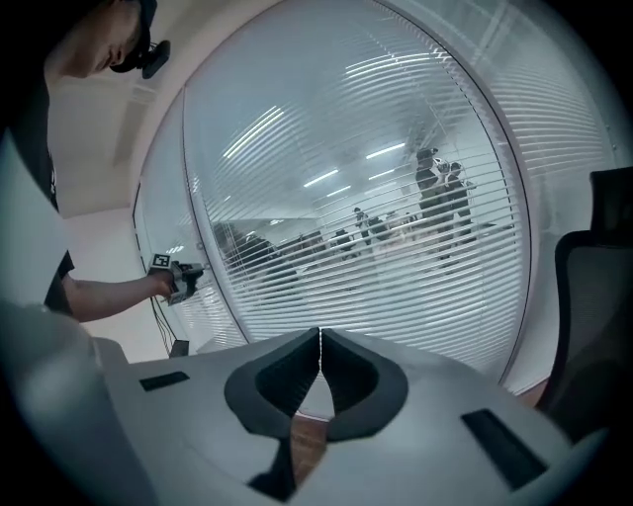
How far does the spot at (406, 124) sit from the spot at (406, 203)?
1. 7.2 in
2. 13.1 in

1

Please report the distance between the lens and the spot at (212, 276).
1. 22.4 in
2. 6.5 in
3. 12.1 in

1

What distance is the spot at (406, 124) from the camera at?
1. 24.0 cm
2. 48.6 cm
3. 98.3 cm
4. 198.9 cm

1

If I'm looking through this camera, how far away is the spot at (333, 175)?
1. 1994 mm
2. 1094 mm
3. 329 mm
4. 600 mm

3

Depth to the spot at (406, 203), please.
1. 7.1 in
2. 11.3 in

2

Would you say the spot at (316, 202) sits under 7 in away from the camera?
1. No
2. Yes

1

